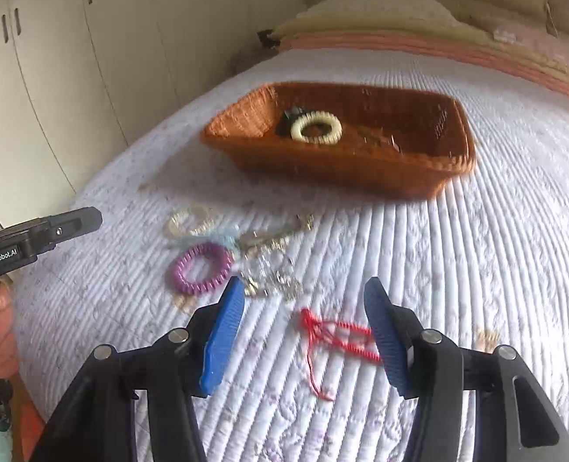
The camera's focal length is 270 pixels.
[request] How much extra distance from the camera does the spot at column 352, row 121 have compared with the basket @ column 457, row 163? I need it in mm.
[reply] 173 millimetres
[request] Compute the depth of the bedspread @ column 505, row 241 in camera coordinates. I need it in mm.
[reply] 190 millimetres
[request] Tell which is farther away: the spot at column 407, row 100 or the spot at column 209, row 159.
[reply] the spot at column 209, row 159
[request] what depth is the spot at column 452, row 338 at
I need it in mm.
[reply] 150 millimetres
